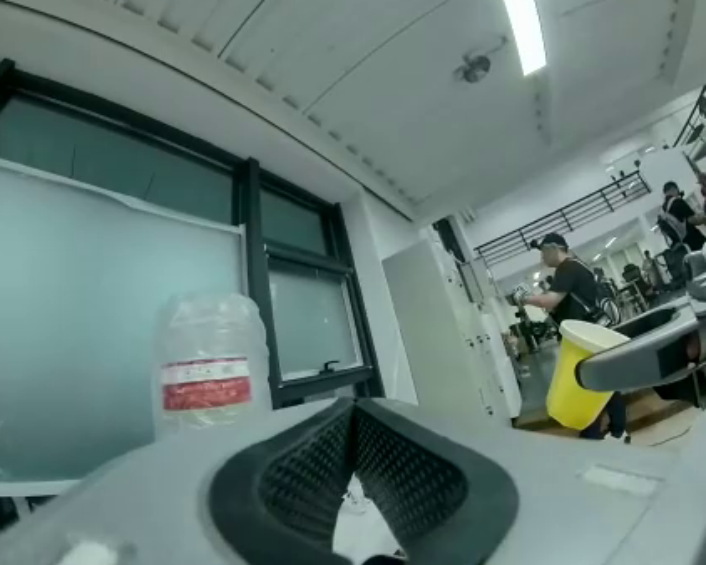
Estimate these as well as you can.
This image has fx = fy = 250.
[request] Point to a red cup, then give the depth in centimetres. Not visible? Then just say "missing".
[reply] missing
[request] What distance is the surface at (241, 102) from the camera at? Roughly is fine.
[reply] 126 centimeters
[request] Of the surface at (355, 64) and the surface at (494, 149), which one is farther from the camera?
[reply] the surface at (494, 149)
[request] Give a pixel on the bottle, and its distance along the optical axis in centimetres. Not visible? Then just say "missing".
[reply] (211, 366), 46 centimeters
